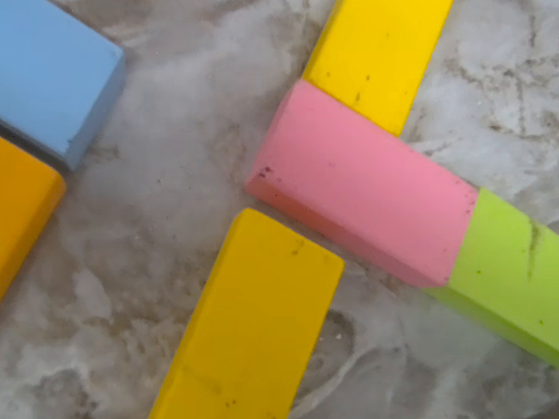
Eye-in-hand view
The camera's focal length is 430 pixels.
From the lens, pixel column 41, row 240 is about 10.2 cm away.
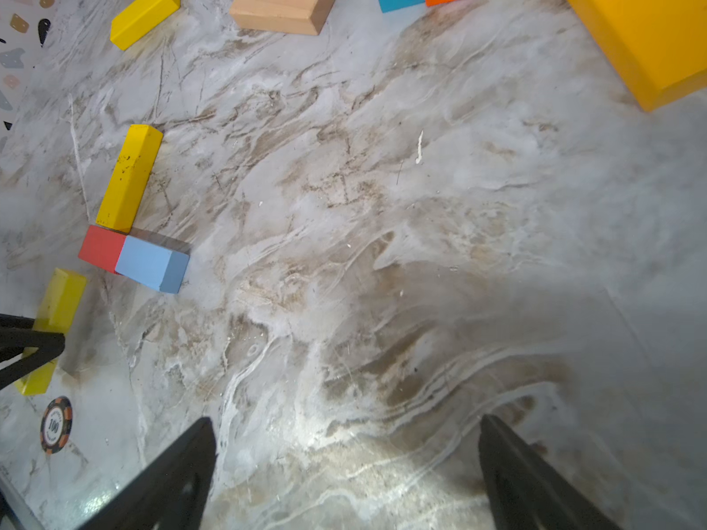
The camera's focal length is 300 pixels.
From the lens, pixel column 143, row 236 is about 24.9 cm away.
